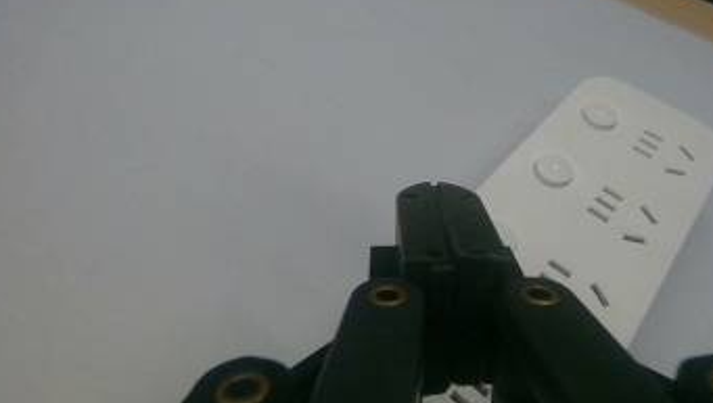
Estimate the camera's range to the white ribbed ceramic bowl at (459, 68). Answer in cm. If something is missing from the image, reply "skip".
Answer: skip
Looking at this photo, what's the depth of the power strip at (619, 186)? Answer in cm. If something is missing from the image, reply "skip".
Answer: 16.9 cm
